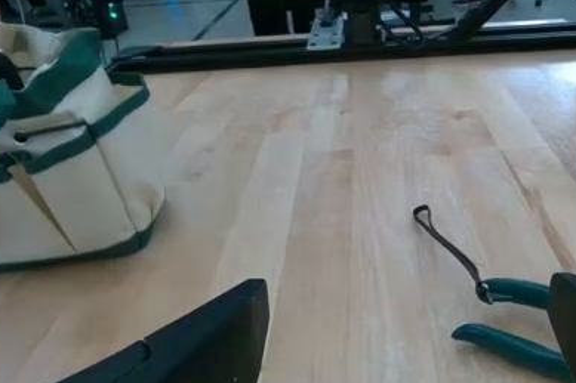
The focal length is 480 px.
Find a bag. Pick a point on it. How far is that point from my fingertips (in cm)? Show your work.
Where the fingertips would meet: pixel (405, 292), depth ~ 11.0 cm
Bag: pixel (22, 169), depth ~ 26.3 cm
Forward = object depth - fingertip depth = 26.3 - 11.0 = 15.3 cm
Right of the fingertips ~ -19.7 cm
Down from the fingertips ~ -4.1 cm
Straight-line distance = sqrt(forward**2 + right**2 + down**2) = sqrt(15.3**2 + (-19.7)**2 + (-4.1)**2) = 25.3 cm
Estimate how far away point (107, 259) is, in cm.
34.6
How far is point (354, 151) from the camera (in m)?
0.467
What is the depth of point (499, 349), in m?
0.253
